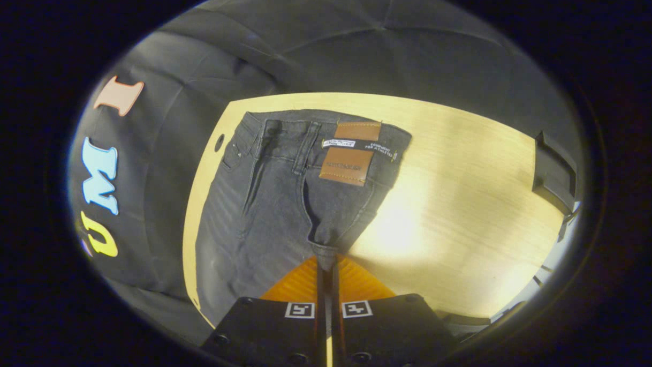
The spot at pixel 386,186 appears at a camera distance of 13.0cm.
Checking the table @ 464,201 against the spot at pixel 315,235, the farther from the camera turns out to be the spot at pixel 315,235.
From the viewpoint of this photo, the waist @ 315,128 is 17.4cm away.
A string stretched from the waist @ 315,128 to the spot at pixel 315,235 would measure 12.2cm.
From the viewpoint of this photo, the spot at pixel 420,224 is 11.3cm away.
The camera is separated from the spot at pixel 435,296 by 8.6cm.
The extra depth of the spot at pixel 320,212 over the spot at pixel 399,210 is 2.3cm.
